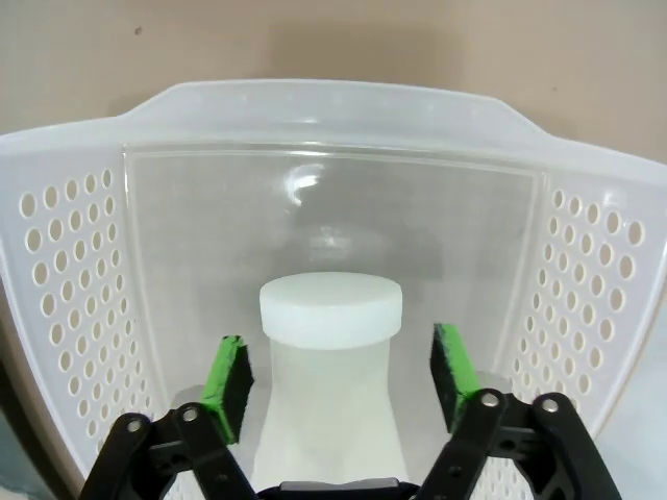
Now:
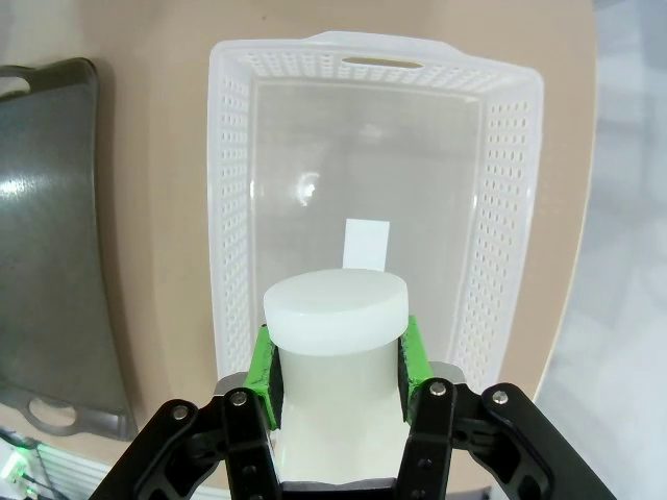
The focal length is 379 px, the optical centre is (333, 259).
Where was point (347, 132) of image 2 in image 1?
[287, 241]
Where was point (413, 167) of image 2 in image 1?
[405, 295]
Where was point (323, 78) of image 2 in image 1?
[239, 141]
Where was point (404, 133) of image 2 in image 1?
[393, 240]
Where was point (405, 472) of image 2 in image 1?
on the gripper
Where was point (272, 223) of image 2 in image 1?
[184, 371]
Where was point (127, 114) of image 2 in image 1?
out of view
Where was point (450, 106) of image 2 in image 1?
[480, 187]
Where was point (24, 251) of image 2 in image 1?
out of view
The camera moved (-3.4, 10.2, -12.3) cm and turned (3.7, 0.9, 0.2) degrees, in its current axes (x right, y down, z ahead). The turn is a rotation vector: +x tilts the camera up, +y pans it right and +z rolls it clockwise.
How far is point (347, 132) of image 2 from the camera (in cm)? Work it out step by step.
Match in image 1: (287, 241)
Lens distortion: small
Without the rotation = (287, 241) rotated by (-3.7, -0.9, -0.2) degrees = (281, 266)
Shift in y = 266 - 132 = 134 px
Pixels from centre = 266 - 259 = 7 px
Depth = (focal length * move down - pixels from centre * move ahead) / shift = (379 * 10.2 - 7 * (-12.3)) / 134 = (3865.8 - (-86.1)) / 134 = 3951.9 / 134 = 29.5 cm
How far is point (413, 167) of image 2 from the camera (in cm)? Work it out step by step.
Match in image 1: (405, 295)
Lens distortion: small
Without the rotation = (405, 295) rotated by (-3.7, -0.9, -0.2) degrees = (400, 319)
Shift in y = 319 - 167 = 152 px
Pixels from centre = 319 - 259 = 60 px
Depth = (focal length * move down - pixels from centre * move ahead) / shift = (379 * 10.2 - 60 * (-12.3)) / 152 = (3865.8 - (-738)) / 152 = 4603.8 / 152 = 30.3 cm
